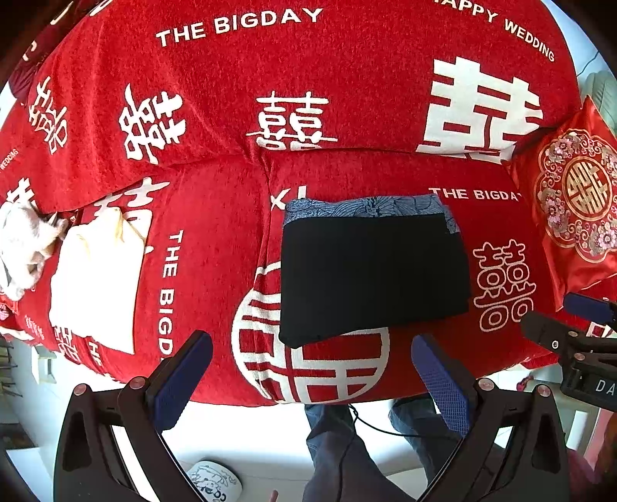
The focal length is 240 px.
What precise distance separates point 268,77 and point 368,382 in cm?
58.2

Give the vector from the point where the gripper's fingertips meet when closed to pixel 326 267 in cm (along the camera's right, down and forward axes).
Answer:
(2.3, -2.9, 18.9)

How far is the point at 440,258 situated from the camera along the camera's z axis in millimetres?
308

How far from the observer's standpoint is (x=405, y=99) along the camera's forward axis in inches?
14.04

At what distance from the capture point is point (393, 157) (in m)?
0.469

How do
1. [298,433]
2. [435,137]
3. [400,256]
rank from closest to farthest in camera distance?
1. [400,256]
2. [435,137]
3. [298,433]

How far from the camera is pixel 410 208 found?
338 millimetres

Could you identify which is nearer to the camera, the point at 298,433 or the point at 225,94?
the point at 225,94

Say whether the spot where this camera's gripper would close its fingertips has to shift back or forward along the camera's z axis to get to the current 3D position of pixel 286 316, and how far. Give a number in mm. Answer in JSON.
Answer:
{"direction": "forward", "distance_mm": 189}

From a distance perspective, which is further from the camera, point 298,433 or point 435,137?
point 298,433

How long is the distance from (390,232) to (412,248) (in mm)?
40

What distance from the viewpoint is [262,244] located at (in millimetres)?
453

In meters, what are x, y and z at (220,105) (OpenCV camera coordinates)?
(-0.178, -0.316, 0.376)

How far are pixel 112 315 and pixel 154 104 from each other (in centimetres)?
46.8

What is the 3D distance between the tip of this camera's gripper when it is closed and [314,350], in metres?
0.257

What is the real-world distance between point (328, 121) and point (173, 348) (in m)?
0.530

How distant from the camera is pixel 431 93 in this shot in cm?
33.9

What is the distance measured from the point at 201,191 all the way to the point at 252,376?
40.5 centimetres

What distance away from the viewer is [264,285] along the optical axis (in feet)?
1.382

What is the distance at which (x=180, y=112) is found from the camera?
14.13 inches

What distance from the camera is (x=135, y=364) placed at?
372 mm

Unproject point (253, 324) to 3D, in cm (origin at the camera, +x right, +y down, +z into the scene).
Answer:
(-9.8, 10.5, 39.5)

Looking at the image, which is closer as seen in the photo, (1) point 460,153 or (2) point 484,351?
(2) point 484,351

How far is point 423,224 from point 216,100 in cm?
44.5

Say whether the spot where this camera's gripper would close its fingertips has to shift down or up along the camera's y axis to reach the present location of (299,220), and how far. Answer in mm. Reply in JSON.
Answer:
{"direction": "up", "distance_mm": 97}

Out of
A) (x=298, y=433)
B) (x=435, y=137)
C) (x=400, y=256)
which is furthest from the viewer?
(x=298, y=433)

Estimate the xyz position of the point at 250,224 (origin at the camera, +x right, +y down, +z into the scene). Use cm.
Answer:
(-11.9, -7.9, 46.2)
